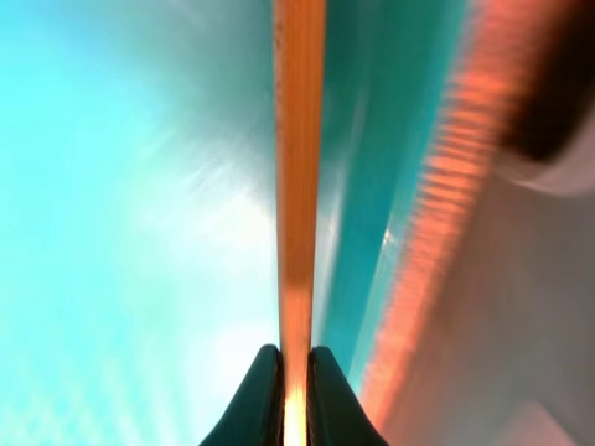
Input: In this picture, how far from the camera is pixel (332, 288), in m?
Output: 0.134
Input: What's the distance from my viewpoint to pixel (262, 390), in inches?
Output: 2.8
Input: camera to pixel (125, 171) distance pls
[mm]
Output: 116
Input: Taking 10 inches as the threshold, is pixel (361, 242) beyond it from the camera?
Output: no
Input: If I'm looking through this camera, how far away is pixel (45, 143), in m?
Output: 0.110
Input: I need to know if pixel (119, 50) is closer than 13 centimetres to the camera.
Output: yes
